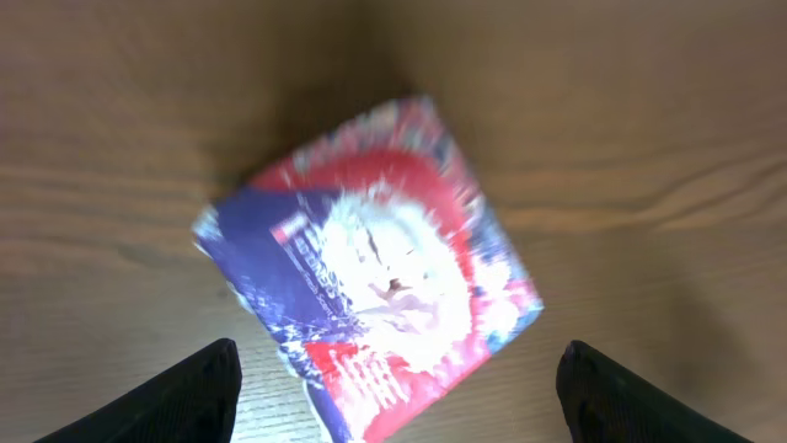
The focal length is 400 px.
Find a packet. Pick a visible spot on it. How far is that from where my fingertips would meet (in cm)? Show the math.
Where the fingertips would meet: pixel (393, 363), depth ≈ 9.5 cm
Packet: pixel (368, 283), depth ≈ 16.5 cm
Ahead = object depth − fingertip depth = 16.5 − 9.5 = 7.0 cm
Right of the fingertips ≈ -1.1 cm
Down from the fingertips ≈ -0.8 cm
Distance = √(ahead² + right² + down²) = √(7.0² + (-1.1)² + (-0.8)²) = 7.1 cm
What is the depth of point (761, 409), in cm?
31.4
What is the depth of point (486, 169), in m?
0.246
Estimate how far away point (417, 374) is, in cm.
17.2
